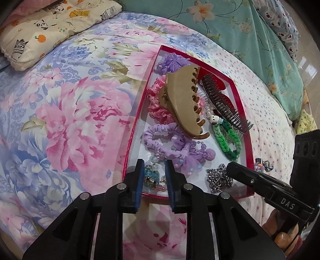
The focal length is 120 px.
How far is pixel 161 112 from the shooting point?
0.165 metres

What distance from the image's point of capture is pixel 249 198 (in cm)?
16.4

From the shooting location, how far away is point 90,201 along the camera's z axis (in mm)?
62

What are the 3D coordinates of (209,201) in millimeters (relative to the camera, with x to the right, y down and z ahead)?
(36, 45, 66)

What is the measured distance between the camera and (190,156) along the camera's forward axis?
14.2 centimetres

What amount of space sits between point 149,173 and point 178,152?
0.138 feet

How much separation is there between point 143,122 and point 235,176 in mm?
139

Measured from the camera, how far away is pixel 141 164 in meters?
0.105

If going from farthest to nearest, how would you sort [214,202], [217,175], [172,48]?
[172,48]
[217,175]
[214,202]

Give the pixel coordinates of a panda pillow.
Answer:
(50, 27)

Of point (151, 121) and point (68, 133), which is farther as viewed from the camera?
point (151, 121)

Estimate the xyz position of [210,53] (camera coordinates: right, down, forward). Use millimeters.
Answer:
(208, -291, 357)

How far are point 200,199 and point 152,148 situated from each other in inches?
3.59

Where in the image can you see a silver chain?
(219, 177)

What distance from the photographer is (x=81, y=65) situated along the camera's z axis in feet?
0.566

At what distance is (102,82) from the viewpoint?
170mm

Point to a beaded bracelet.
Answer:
[152,176]

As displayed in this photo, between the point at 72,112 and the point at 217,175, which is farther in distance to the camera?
the point at 217,175

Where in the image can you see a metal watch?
(263, 165)

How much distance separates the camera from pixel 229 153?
17.9 centimetres

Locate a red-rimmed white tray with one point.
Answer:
[138, 124]

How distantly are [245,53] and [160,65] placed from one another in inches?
19.39
